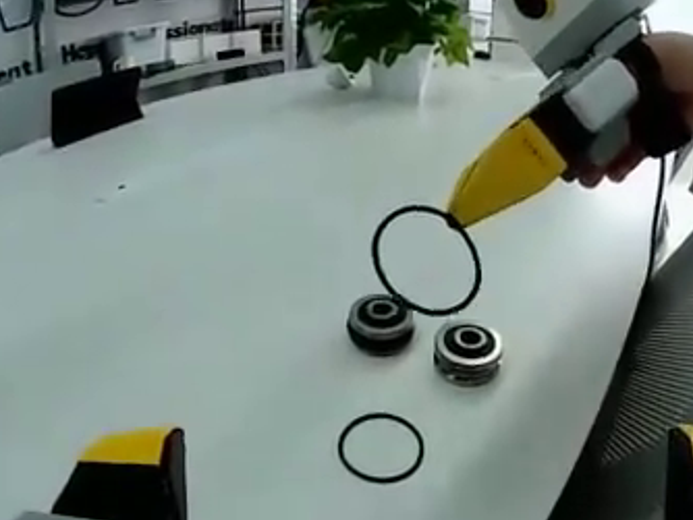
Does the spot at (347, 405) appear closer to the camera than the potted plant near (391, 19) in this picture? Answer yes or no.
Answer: yes
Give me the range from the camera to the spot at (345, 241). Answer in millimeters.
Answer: roughly 395 mm
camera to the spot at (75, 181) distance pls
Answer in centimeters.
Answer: roughly 58.2 cm
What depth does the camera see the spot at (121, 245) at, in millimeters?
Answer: roughly 409 mm
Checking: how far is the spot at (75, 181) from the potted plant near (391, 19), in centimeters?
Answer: roughly 67.3 cm
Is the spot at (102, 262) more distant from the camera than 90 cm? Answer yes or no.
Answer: no
